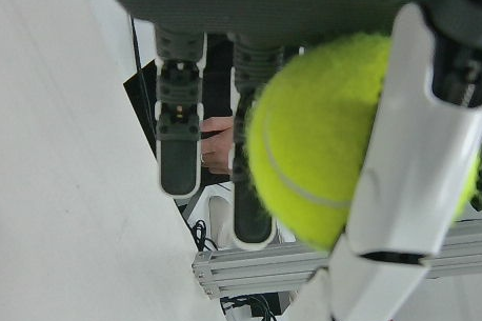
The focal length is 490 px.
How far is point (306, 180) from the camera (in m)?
0.103
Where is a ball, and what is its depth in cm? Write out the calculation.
Position in the image: (335, 139)
Edge pixels: (283, 225), (330, 42)
Size in pixels = sqrt((330 - 283)**2 + (225 - 42)**2) = 189 px
True size ~ 4.2 cm
Depth = focal length * true size / size in pixels = 490 * 4.2 / 189 = 10.9 cm
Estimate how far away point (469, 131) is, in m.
0.078
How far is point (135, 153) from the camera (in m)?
0.589
